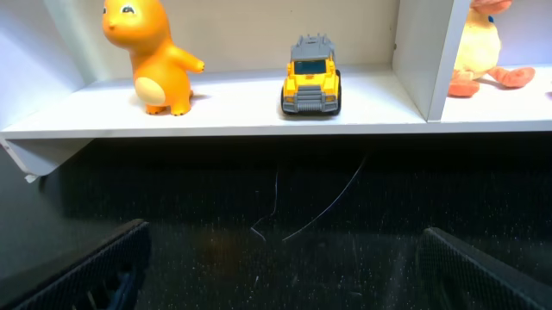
> the depth at point (x=517, y=153)? Round it.
around 36 centimeters
> What depth would a depth sensor at the camera report for point (x=172, y=201)? Round it.
around 36 centimeters
> I'd like to know which is nearer the camera: point (x=323, y=139) or point (x=529, y=236).
point (x=529, y=236)
